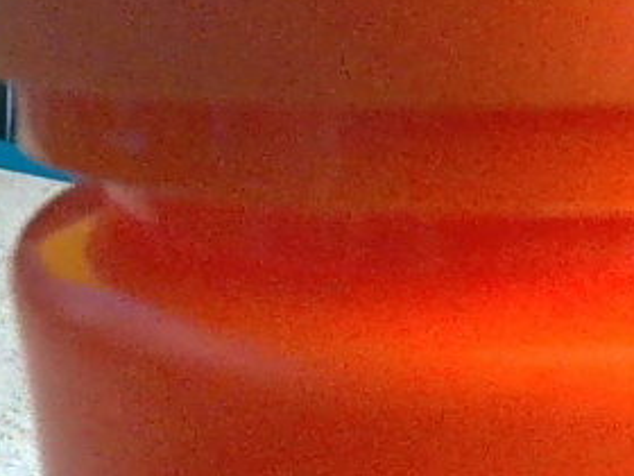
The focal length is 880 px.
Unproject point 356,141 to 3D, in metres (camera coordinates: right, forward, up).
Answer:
(0.002, 0.046, 0.005)

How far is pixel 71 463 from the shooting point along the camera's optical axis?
56 millimetres

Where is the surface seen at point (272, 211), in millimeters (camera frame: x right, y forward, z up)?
(-2, 49, 1)

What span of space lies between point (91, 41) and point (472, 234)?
23mm

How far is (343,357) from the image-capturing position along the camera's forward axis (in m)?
0.045

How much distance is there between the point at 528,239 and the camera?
46mm

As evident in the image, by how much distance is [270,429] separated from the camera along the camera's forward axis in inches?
1.83

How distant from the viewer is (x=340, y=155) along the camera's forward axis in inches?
1.84

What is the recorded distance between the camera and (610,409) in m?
0.042

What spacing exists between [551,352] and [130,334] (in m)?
0.023

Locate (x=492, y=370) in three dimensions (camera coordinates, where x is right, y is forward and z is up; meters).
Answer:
(0.009, 0.043, -0.007)

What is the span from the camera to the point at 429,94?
4.4cm

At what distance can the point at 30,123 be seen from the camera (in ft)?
0.185

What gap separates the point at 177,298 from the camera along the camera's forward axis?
0.167ft
